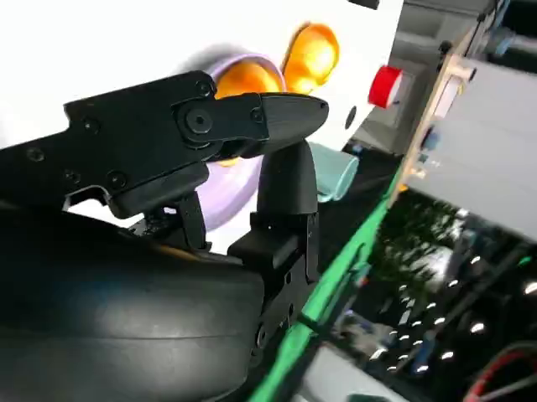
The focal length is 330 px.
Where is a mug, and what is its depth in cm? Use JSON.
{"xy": [336, 167], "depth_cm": 51.9}
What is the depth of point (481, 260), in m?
4.29
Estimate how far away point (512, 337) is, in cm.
415.2
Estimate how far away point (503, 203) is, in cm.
220.0
